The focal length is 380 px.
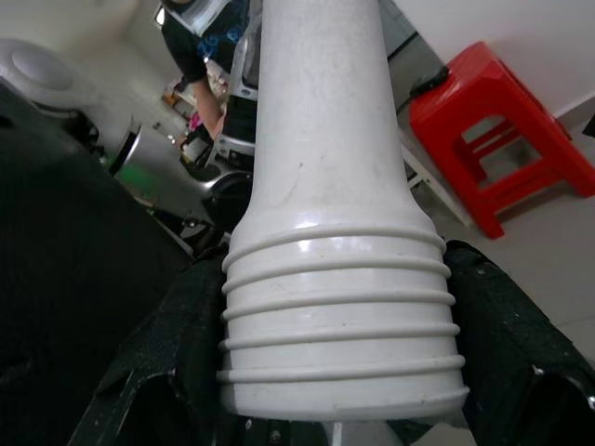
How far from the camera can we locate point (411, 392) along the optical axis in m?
0.060

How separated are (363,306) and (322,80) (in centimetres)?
4.9

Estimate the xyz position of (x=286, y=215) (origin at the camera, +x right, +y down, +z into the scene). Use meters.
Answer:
(-0.002, -0.001, 0.071)

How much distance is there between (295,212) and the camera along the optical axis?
0.071 m

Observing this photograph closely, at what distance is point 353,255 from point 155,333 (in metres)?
0.037

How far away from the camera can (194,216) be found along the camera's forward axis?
0.369 meters

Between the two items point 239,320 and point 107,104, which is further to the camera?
point 107,104

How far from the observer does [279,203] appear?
0.074m

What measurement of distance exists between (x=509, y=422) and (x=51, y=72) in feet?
1.208

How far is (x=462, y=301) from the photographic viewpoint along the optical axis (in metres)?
0.077

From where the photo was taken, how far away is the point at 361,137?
0.078 meters

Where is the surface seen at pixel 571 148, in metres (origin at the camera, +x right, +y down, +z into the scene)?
(0.673, -0.174, 0.919)

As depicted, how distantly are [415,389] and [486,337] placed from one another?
0.060 ft

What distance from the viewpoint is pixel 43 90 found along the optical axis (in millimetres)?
287

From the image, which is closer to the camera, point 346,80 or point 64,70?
point 346,80

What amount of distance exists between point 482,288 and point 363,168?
0.033m

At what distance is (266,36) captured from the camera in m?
0.099

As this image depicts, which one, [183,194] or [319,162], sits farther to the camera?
[183,194]

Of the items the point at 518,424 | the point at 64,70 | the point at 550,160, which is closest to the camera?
the point at 518,424

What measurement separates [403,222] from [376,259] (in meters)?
0.010

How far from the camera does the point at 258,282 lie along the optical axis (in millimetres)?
70

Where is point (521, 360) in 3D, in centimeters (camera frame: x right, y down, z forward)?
(3.6, 2.3, 6.0)

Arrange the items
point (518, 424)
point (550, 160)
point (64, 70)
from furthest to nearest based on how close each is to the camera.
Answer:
point (550, 160) > point (64, 70) > point (518, 424)
